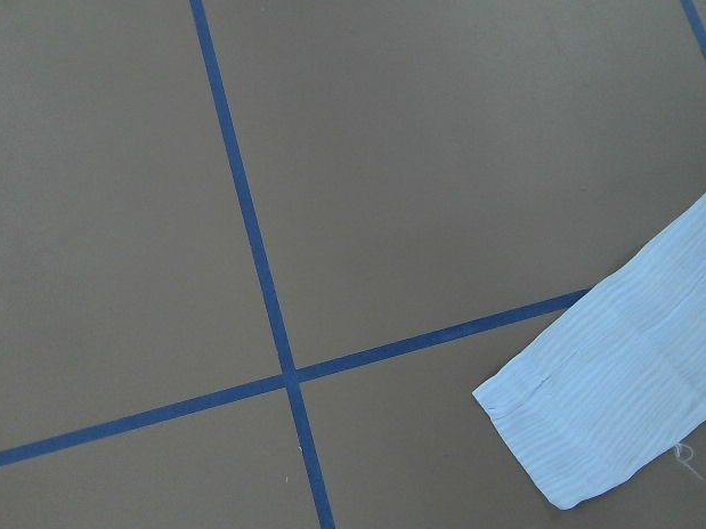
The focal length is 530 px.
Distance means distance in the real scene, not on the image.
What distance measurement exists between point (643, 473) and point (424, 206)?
0.813ft

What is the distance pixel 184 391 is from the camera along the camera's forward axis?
0.379m

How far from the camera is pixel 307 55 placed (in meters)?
0.424

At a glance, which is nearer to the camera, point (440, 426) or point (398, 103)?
point (440, 426)

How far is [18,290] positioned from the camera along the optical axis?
38.8 cm

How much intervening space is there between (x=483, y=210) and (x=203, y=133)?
0.223m

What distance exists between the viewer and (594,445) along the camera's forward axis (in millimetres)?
376

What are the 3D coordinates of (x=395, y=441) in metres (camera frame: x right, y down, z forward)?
(0.030, 0.126, 0.377)

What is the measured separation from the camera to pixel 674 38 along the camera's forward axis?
0.435 meters

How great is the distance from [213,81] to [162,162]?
0.250 ft

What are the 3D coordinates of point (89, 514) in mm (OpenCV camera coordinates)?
(-182, 173, 365)

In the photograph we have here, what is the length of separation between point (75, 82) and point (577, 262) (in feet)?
1.352

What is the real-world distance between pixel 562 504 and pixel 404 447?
0.116m

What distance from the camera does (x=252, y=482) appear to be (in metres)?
0.370

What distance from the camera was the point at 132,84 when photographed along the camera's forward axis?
1.365 ft

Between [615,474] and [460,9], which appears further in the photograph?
[460,9]

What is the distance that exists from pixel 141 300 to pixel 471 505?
0.912 feet

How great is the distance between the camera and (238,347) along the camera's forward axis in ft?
1.264

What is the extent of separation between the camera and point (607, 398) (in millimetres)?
382

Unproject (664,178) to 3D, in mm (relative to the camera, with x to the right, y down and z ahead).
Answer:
(243, -67, 414)

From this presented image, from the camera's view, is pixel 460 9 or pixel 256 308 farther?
pixel 460 9
